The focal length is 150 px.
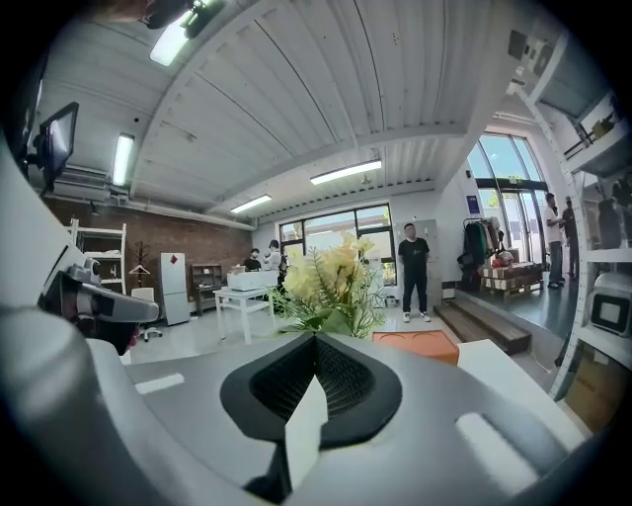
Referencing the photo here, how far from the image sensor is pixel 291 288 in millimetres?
189

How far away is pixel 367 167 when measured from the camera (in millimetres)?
1987

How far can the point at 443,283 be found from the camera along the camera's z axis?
106.97 inches

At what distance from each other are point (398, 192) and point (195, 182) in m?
4.49

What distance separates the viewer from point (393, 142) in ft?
5.29

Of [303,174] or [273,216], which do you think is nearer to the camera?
[303,174]

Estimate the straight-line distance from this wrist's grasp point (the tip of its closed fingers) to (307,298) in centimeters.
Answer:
8.2

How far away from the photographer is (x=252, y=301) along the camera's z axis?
209.9 cm

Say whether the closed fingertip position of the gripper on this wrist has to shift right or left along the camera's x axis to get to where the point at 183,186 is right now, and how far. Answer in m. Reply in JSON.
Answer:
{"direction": "left", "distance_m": 2.710}

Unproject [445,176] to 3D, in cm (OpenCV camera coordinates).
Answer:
(262.2, -162.5, 221.1)

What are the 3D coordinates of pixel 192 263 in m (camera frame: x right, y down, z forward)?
(-3.169, 0.158, 3.197)

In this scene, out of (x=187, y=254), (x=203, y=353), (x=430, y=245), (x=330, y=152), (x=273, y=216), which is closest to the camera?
(x=203, y=353)

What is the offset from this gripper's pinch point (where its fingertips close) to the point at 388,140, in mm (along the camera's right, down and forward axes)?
(991, -1619, 1482)

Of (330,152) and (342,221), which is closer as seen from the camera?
(330,152)

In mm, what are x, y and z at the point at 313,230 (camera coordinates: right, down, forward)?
(-58, -811, 4532)

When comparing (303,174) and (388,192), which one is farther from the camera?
(388,192)

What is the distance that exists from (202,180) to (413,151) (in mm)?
3913

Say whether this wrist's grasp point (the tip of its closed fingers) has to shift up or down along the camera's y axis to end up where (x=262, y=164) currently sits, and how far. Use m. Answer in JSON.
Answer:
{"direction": "up", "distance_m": 1.662}

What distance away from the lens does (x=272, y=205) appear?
4.06 metres

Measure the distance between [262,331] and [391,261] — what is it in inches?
130.62

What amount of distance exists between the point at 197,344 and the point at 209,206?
3236mm

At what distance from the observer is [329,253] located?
19.0 cm

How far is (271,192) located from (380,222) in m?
2.87

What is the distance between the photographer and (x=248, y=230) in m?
4.98

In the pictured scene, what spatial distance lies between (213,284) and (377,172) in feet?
16.06

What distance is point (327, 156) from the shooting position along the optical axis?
6.443 ft

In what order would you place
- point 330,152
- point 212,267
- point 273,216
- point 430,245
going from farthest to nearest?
point 273,216 > point 212,267 > point 430,245 > point 330,152
